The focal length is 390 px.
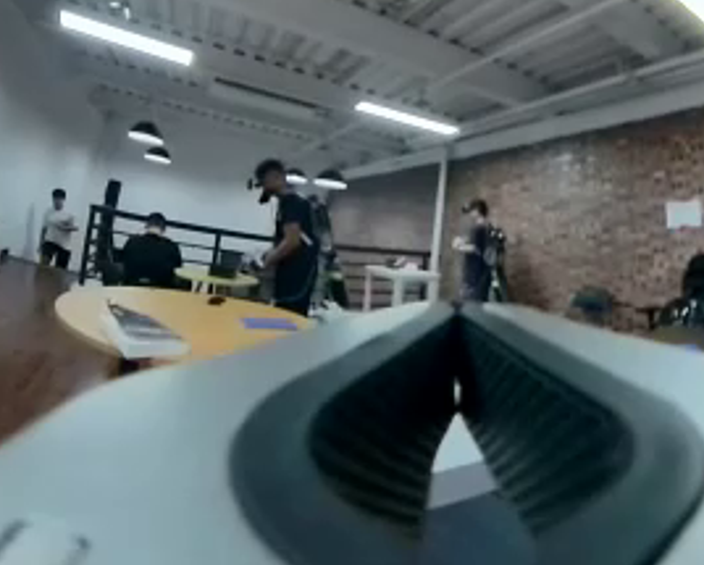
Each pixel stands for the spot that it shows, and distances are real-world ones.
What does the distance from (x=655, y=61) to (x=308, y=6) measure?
109.59 inches

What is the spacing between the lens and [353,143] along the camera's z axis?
15.242 ft

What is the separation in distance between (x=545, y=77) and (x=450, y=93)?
3.499ft

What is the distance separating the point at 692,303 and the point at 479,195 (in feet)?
9.34

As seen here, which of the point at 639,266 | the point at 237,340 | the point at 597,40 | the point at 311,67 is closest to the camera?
the point at 237,340

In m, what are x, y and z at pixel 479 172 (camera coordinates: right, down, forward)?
(1.523, -1.270, 4.526)

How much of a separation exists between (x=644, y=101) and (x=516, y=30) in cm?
131.7

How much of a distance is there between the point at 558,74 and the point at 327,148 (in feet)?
9.65

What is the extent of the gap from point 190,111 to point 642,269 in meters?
4.99

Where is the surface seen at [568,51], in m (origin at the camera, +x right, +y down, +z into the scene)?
(1.818, -1.848, 2.602)

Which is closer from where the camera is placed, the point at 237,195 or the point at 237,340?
the point at 237,340

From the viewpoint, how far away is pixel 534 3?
2049 mm

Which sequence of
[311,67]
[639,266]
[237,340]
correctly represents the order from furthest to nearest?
[311,67] > [639,266] > [237,340]

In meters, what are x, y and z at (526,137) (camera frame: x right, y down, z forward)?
(1.876, -1.471, 3.816)

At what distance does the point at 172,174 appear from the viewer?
15.015 feet

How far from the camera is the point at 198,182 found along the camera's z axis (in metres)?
4.67

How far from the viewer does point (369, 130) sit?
4637mm

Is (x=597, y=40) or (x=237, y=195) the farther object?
(x=237, y=195)

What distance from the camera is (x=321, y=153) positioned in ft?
16.39

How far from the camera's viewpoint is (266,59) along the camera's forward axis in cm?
385.4

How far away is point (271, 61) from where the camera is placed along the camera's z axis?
3916 millimetres

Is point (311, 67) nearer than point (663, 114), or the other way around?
point (663, 114)

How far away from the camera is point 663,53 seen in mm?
1951
